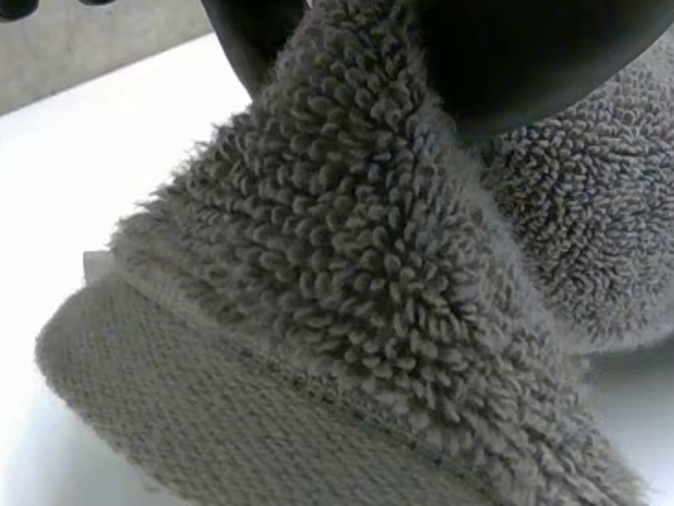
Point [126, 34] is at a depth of 64.5 cm.
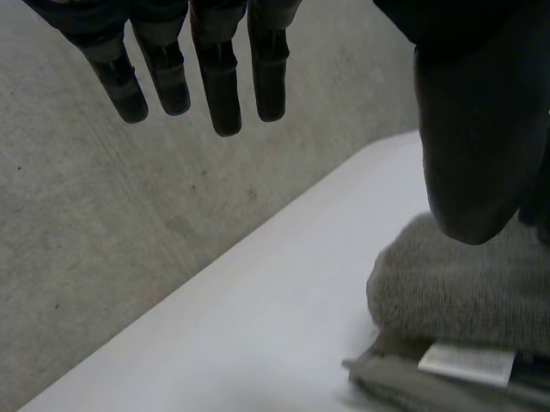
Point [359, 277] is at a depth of 39.2 cm.
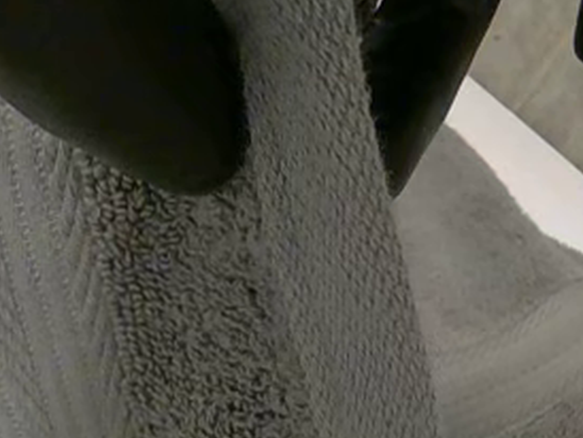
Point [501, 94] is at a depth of 68.1 cm.
